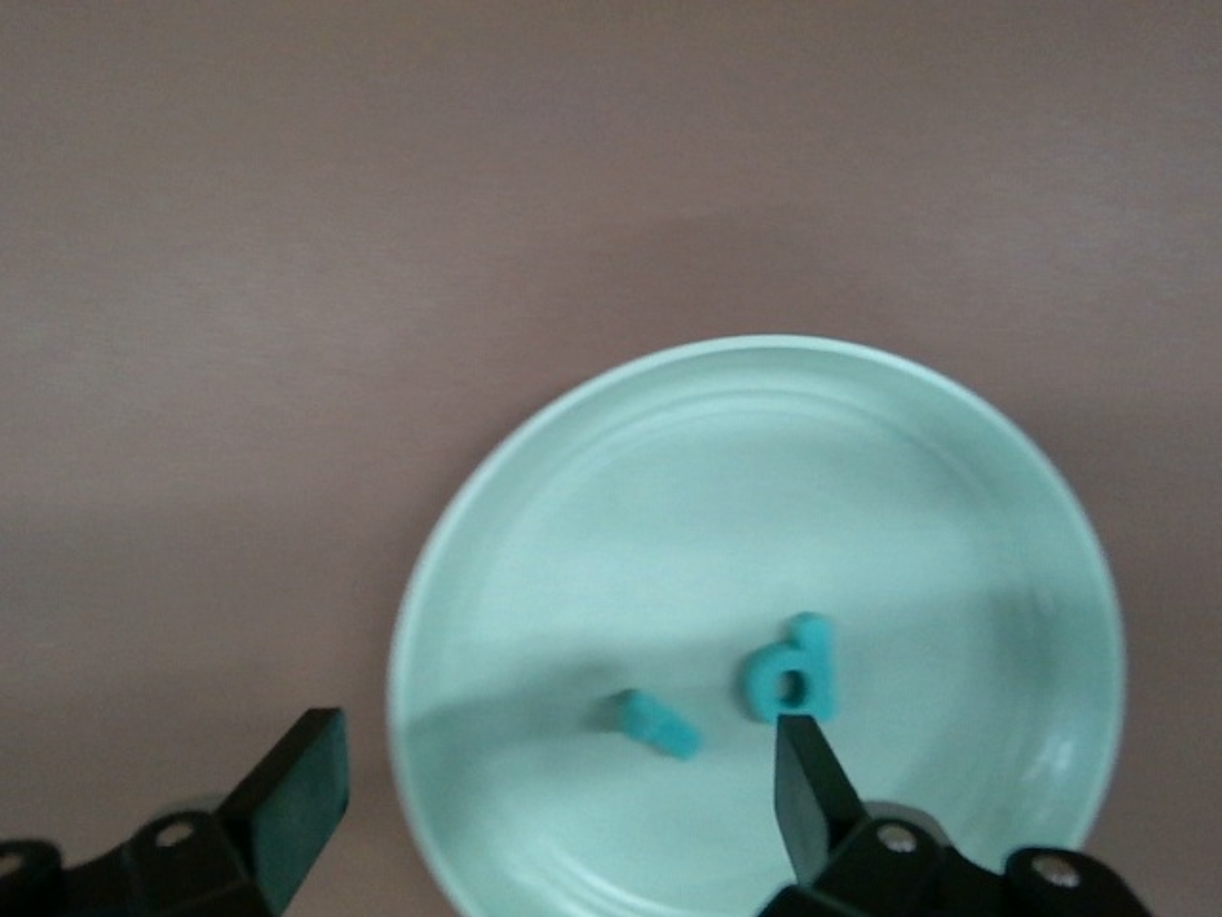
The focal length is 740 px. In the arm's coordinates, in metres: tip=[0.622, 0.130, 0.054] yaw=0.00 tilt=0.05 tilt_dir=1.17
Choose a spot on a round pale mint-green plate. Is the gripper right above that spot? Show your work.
Round pale mint-green plate: pixel (718, 488)
Where the gripper would land: (574, 652)
Offset right in the image ≈ 0.043 m
Offset up in the image ≈ 0.048 m
Image right, in the arm's axes = (cos(yaw), sin(yaw)) = (cos(0.00), sin(0.00)) = (1.000, 0.000)
Image up, in the arm's axes = (-sin(yaw), cos(yaw)) = (0.000, 1.000)
Move = offset right × image right + offset up × image up = 0.043 × (1.000, 0.000) + 0.048 × (0.000, 1.000) = (0.043, 0.048) m
New position = tip + move = (0.622, 0.130) + (0.043, 0.048) = (0.665, 0.178) m
Length of the move = √(0.043² + 0.048²) = 0.064 m
Lined up (within 0.02 m)? 0.064 ≥ 0.02, so no
